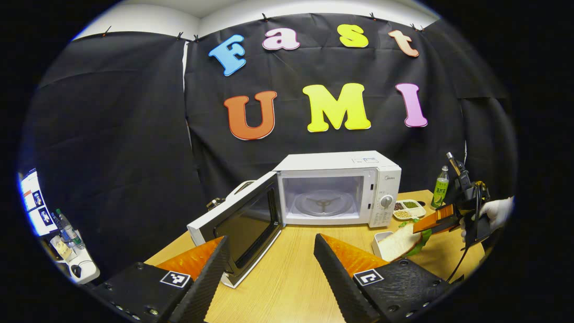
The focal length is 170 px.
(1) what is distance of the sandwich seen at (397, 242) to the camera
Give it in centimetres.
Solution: 32.1
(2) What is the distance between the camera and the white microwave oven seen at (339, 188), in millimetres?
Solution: 672
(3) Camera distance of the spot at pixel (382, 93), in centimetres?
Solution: 75.6
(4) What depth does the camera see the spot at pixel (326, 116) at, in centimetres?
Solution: 84.3
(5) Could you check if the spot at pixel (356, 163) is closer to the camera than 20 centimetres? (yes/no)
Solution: no
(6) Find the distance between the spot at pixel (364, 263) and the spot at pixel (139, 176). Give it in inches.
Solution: 38.2
